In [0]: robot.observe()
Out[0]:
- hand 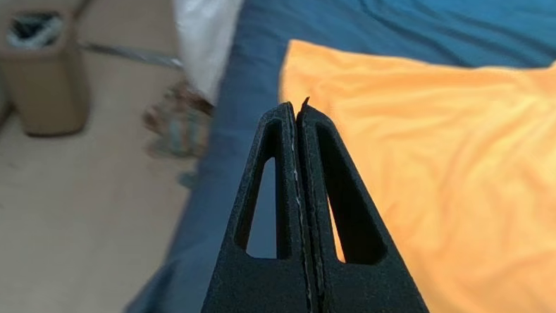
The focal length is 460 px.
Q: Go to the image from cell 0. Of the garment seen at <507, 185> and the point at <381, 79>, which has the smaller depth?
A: The garment seen at <507, 185>.
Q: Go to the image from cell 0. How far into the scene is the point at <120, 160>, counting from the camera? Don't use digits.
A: One thousand one hundred ninety-six millimetres.
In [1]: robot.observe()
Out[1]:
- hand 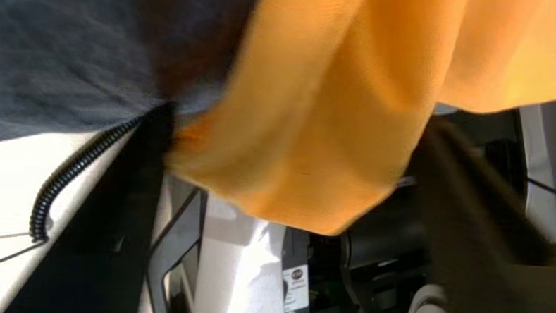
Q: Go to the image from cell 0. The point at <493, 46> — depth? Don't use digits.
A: Six hundred ninety-two millimetres.
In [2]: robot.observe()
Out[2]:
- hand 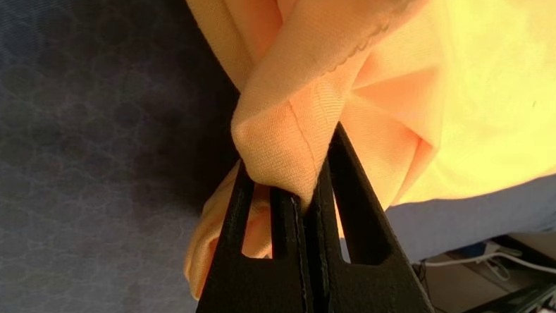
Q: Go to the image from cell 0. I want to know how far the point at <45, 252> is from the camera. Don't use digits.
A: One thousand thirty-two millimetres.
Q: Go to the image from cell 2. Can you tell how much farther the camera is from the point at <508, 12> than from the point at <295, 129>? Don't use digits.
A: Eighty-five millimetres.
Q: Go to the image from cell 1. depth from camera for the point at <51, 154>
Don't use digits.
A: Six hundred ten millimetres.
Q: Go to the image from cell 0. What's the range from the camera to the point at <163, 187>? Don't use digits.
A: One thousand one hundred sixty-three millimetres.
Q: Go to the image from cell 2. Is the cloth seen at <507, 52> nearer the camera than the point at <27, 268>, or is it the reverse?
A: The point at <27, 268>.
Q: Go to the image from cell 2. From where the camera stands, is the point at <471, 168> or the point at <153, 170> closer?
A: The point at <153, 170>.
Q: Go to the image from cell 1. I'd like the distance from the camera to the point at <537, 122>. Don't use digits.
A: Five hundred forty-eight millimetres.
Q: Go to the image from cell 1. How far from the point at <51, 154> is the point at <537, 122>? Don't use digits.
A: Six hundred fourteen millimetres.
